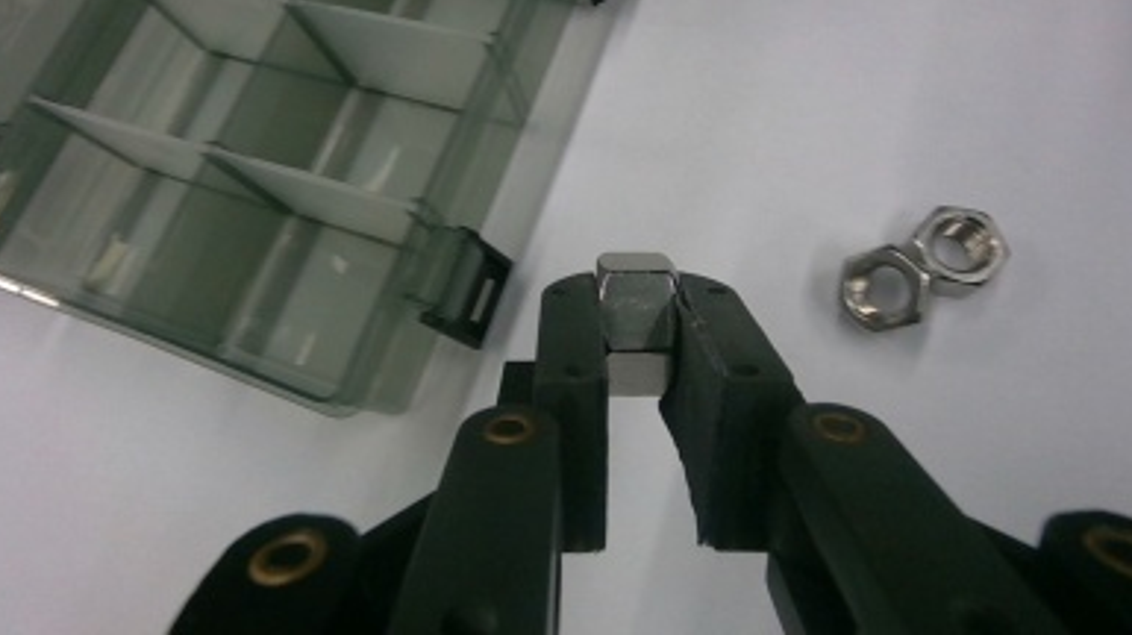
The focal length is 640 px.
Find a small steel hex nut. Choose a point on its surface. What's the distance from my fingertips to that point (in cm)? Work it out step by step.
Where the fingertips would meet: pixel (640, 319), depth: about 11.2 cm
Small steel hex nut: pixel (877, 318), depth: about 16.2 cm
Ahead = object depth - fingertip depth = 16.2 - 11.2 = 5.0 cm
Right of the fingertips: about 6.6 cm
Down from the fingertips: about 0.3 cm
Straight-line distance = sqrt(ahead^2 + right^2 + down^2) = sqrt(5.0^2 + 6.6^2 + 0.3^2) = 8.3 cm
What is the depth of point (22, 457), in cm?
19.2
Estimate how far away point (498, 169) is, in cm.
18.7
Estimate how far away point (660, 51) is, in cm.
20.2
